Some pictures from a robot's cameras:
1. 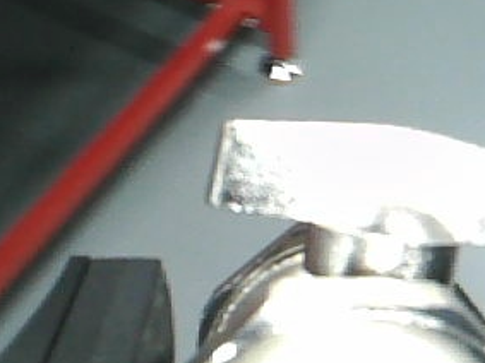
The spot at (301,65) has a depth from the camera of 156.6 centimeters.
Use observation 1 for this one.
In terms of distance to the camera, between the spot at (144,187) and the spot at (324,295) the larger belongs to the spot at (144,187).
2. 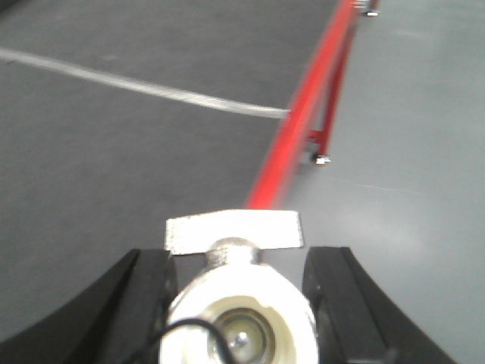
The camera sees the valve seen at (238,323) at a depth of 11.2 centimeters.
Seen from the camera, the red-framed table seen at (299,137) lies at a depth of 66.2 centimeters.
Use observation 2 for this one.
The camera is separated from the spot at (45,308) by 45.2 centimeters.
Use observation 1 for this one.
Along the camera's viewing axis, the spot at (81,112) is 153.0 centimeters out.
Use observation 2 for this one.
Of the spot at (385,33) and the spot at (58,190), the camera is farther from the spot at (385,33).
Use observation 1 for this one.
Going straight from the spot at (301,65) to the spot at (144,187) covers 36.9 centimeters.
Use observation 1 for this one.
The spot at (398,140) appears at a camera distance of 12.6 centimeters.
